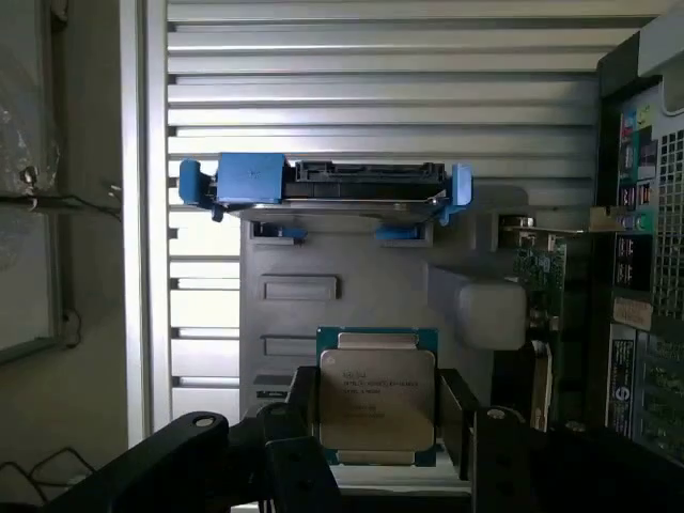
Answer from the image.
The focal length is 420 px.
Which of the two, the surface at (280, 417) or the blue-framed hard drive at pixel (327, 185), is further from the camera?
the blue-framed hard drive at pixel (327, 185)
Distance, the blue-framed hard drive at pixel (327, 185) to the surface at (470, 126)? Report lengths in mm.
approx. 196 mm
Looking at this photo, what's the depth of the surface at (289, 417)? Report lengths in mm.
approx. 101 mm
